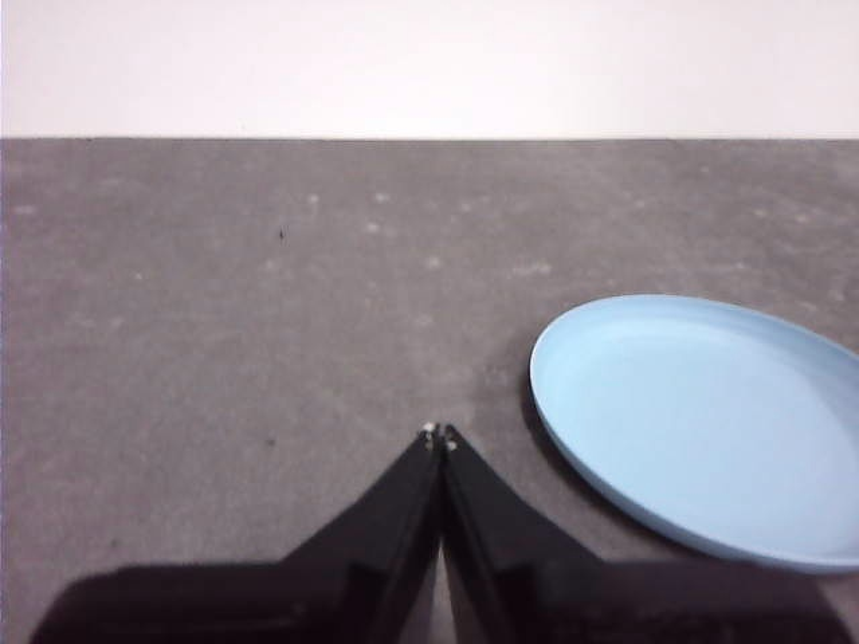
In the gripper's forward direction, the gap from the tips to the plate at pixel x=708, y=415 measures eighteen centimetres.
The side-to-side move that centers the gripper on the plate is fifteen centimetres right.
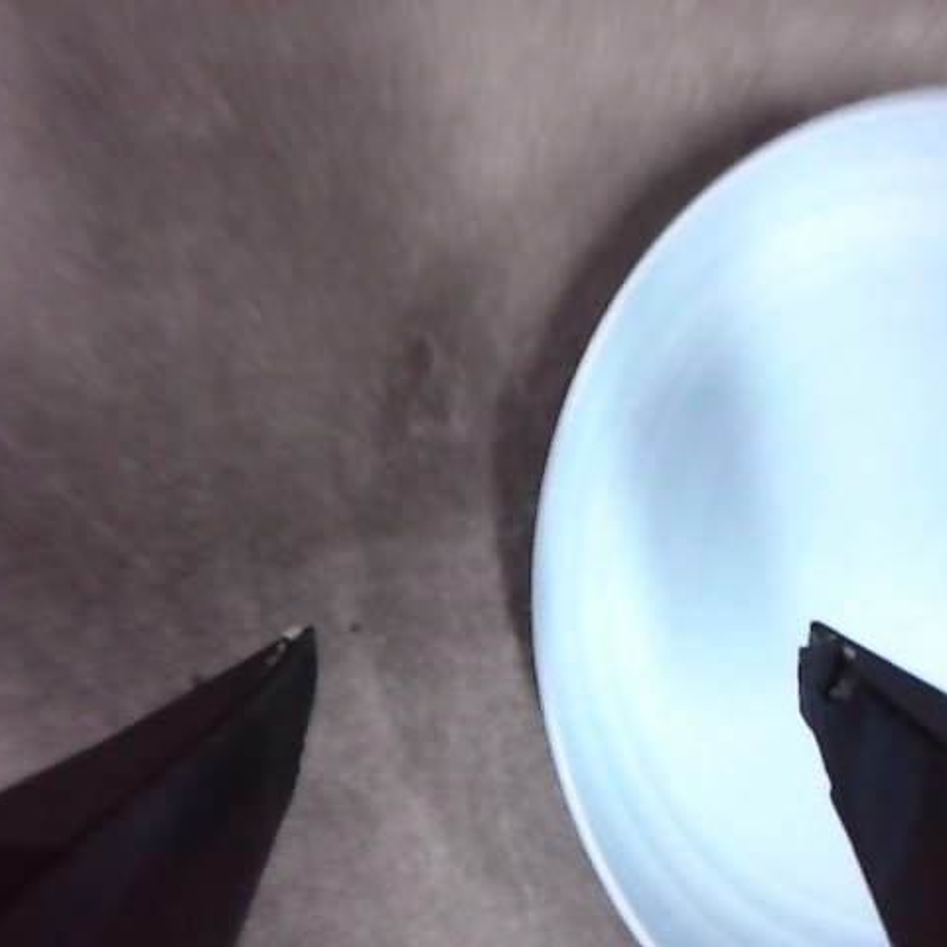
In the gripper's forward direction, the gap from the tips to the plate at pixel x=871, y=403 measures eight centimetres.
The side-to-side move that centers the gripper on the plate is seven centimetres right.
